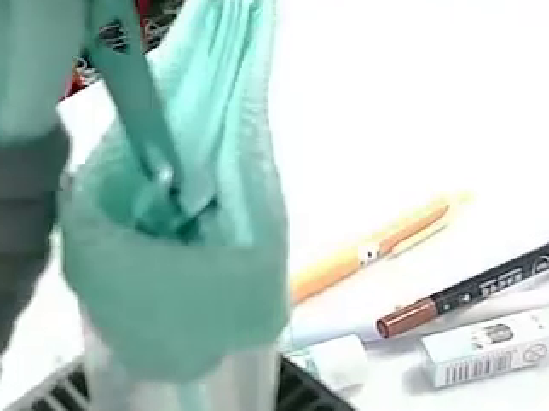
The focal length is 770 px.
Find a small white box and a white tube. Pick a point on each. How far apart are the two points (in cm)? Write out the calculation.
Small white box: pixel (490, 347), depth ≈ 30.2 cm
White tube: pixel (328, 365), depth ≈ 31.1 cm
Offset across the image ≈ 6.2 cm
Depth offset = 31.1 - 30.2 = 0.9 cm
Straight-line distance = sqrt(offset across the image^2 + depth offset^2) = sqrt(6.2^2 + 0.9^2) = 6.3 cm
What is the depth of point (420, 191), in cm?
39.8
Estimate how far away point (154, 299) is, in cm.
8.2
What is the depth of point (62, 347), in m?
0.35
